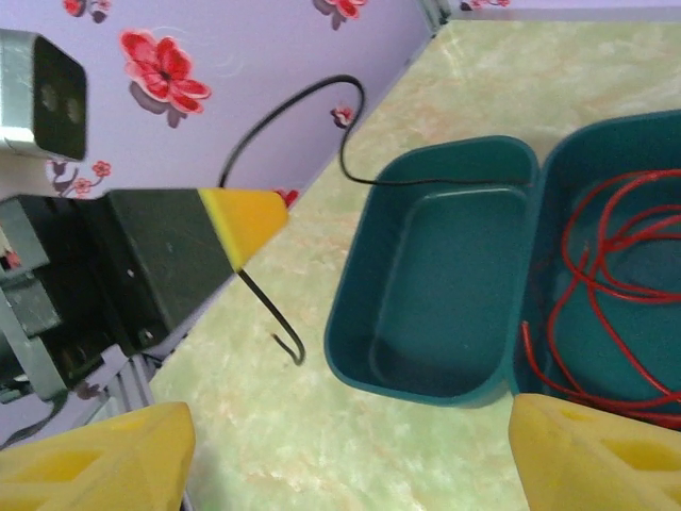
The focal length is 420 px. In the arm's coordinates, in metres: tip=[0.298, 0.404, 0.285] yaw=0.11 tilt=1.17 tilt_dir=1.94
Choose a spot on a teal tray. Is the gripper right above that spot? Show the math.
Teal tray: at (450, 263)
Where the gripper would land: below the image
Gap right in the image ≈ -0.035 m
Gap up in the image ≈ 0.217 m
Image right, in the arm's axes = (cos(yaw), sin(yaw)) = (cos(0.11), sin(0.11)) = (0.994, 0.110)
Image up, in the arm's axes = (-sin(yaw), cos(yaw)) = (-0.110, 0.994)
Move = gap right · image right + gap up · image up = -0.035 · (0.994, 0.110) + 0.217 · (-0.110, 0.994) = (-0.059, 0.212) m
Goal = tip + move = (0.298, 0.404) + (-0.059, 0.212) = (0.239, 0.616) m
Length of the move = √((-0.059)² + 0.212²) = 0.220 m
Lined up (within 0.02 m)? 0.220 ≥ 0.02, so no
